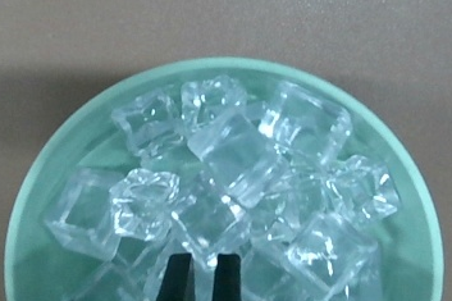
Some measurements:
### If I draw an arrow from the gripper to the ice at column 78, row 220, does it point left or right?
left

### If a marble started at the ice and rolled straight toward the left edge of the photo, would it cross the photo's centre line?
no

